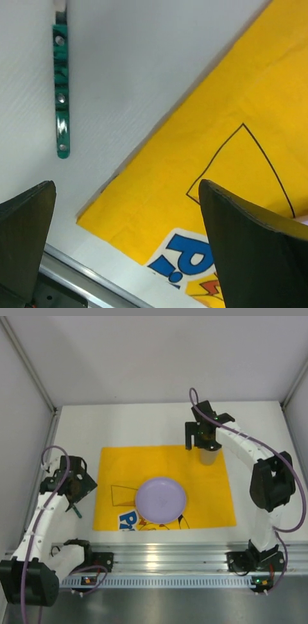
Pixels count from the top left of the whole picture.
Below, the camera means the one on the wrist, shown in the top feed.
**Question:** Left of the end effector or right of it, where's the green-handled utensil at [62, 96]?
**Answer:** Left for the green-handled utensil at [62, 96].

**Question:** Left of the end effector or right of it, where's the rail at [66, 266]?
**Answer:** Left for the rail at [66, 266].

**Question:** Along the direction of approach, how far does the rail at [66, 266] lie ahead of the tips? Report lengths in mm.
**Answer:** About 7 mm.

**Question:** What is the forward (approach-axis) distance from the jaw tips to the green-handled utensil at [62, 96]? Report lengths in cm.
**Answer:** 9.7 cm along the approach axis.

